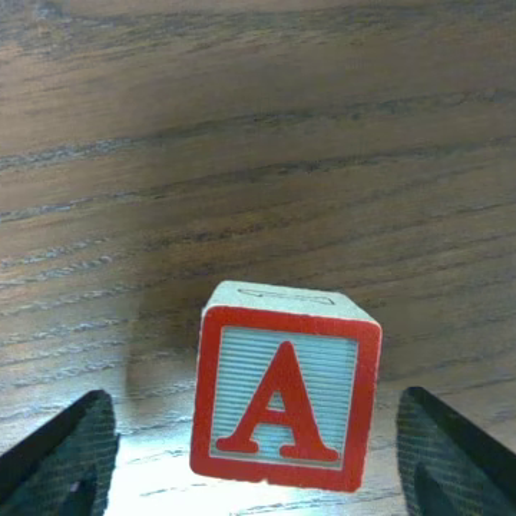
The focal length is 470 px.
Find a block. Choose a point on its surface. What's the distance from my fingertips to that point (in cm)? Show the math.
Where the fingertips would meet: at (248, 426), depth ≈ 9.5 cm
Block: at (290, 338), depth ≈ 7.3 cm
Forward = object depth - fingertip depth = 7.3 - 9.5 = -2.2 cm
Right of the fingertips ≈ 0.7 cm
Down from the fingertips ≈ -2.2 cm
Total distance = √(forward² + right² + down²) = √((-2.2)² + 0.7² + (-2.2)²) = 3.2 cm
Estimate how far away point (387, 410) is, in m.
0.107
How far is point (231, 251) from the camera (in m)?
0.105
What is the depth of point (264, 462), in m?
0.076
